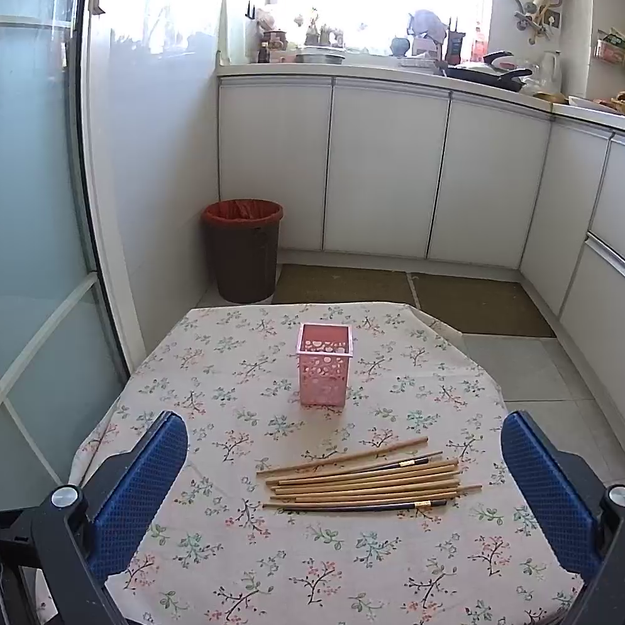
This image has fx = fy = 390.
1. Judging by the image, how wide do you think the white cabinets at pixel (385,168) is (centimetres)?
39.5 centimeters
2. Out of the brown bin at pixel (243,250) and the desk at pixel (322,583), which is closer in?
the desk
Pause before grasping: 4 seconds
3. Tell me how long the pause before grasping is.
The pause before grasping is 4 seconds.
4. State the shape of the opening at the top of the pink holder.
Roughly square
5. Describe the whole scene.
A table covered with a pale floral cloth stands in a kitchen, with a pink openwork holder and a bunch of chopsticks lying on it. Behind it are white cabinets under a counter cluttered with kitchen items, a brown bin with a red liner, and mats on the floor. Two blue-padded gripper fingers reach in from the left and right.
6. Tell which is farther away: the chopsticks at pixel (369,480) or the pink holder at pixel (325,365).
the pink holder
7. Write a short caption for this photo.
Chopsticks lie beside a pink holder on a flowery tablecloth in a kitchen.
